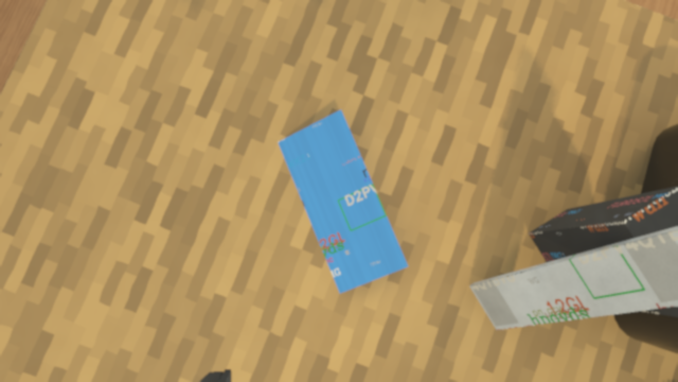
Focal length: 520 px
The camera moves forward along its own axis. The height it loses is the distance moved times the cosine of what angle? 7 deg
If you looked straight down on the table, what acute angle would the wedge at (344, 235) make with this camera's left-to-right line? 67 deg
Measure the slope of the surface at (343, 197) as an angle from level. 22 deg
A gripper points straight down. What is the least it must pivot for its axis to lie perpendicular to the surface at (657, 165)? 90 deg
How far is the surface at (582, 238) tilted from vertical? 0 deg
